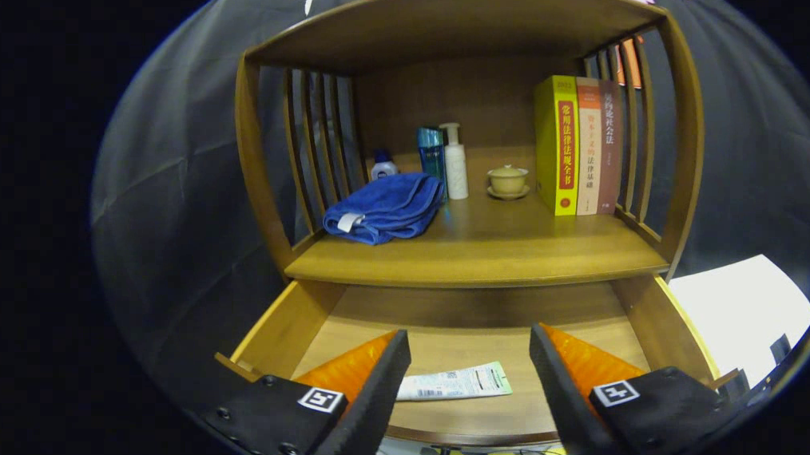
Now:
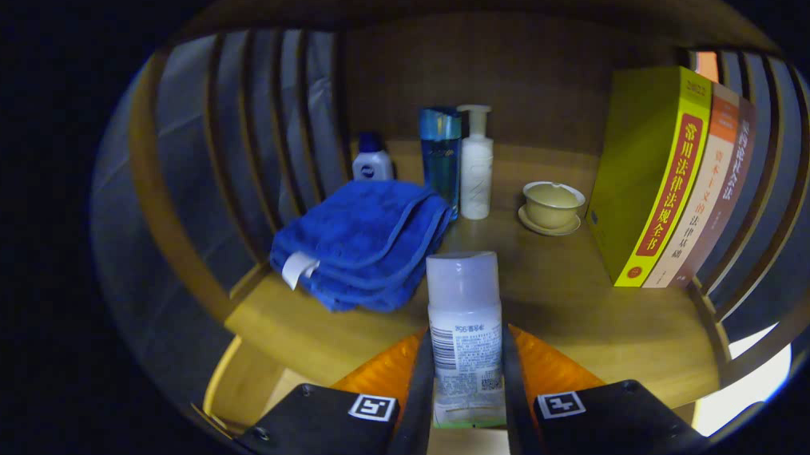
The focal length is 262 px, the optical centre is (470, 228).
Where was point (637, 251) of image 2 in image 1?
[559, 186]
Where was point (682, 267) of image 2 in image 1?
[600, 195]
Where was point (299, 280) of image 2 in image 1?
[352, 226]
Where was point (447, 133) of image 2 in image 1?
[435, 142]
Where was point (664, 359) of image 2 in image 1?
[602, 242]
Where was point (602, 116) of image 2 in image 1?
[530, 120]
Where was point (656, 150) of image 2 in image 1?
[552, 126]
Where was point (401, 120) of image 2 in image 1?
[401, 141]
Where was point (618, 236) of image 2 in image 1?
[550, 185]
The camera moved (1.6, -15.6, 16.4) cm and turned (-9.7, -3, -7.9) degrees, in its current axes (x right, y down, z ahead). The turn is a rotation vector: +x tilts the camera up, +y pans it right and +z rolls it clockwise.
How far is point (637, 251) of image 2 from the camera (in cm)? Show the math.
Same point in image 1: (559, 186)
Lens distortion: too large to triangulate
Depth by eye ≈ 23.4 cm
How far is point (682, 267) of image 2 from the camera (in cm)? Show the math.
Same point in image 1: (600, 195)
Lens distortion: too large to triangulate
Depth by eye ≈ 23.2 cm
